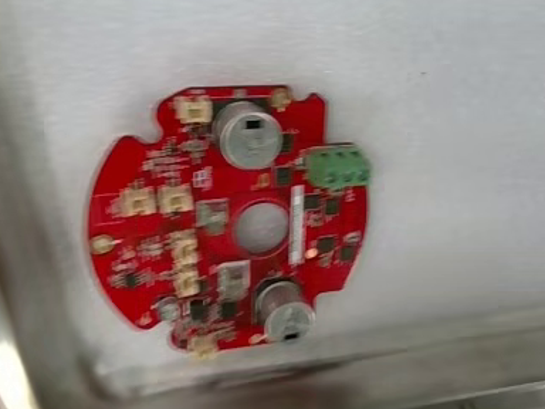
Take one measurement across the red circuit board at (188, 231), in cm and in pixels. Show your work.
Physical size ≈ 7.3 cm
Edges: (97, 275), (308, 176)
Size in the image = √((308 - 97)² + (275 - 176)²) = 233 px
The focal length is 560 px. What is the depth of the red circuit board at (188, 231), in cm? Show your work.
Distance from the camera = focal length × physical size / size in the image = 560 × 7.3 / 233 = 17.5 cm
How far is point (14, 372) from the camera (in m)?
0.170
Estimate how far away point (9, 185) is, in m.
0.166
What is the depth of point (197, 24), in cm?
16.1
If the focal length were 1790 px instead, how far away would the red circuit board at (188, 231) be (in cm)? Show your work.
Distance from the camera = focal length × physical size / size in the image = 1790 × 7.3 / 233 = 56.1 cm
